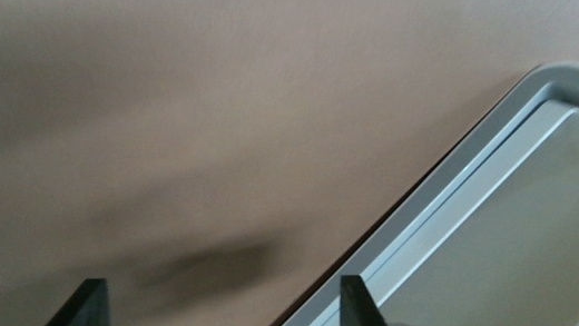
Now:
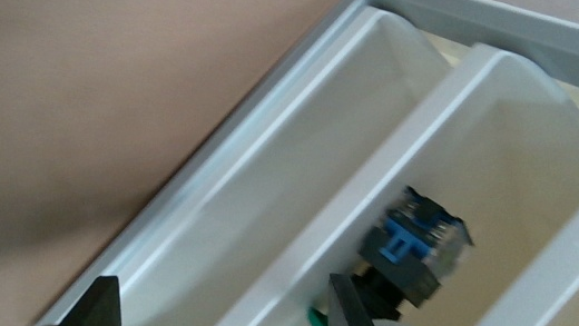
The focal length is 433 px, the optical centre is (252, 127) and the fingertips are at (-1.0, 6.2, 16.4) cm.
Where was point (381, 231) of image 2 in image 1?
out of view
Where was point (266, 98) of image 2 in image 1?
[429, 205]
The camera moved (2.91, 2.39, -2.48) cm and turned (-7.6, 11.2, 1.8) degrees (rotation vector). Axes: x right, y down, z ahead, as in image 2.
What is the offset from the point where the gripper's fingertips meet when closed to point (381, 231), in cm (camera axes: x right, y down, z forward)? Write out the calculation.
Match in image 1: out of view, so can't triangulate
Estimated depth ≈ 18.3 cm
Right of the camera = (x - centre x) × depth / focal length = (381 - 252) × 18.3 / 433 = 5.5 cm
Down from the camera = (y - centre y) × depth / focal length = (231 - 127) × 18.3 / 433 = 4.4 cm
Offset = (right, down, depth) - fingertips = (5.5, 4.4, 18.3) - (-1.0, 6.2, 16.4) = (6.5, -1.8, 1.9) cm
Between the fingers? no
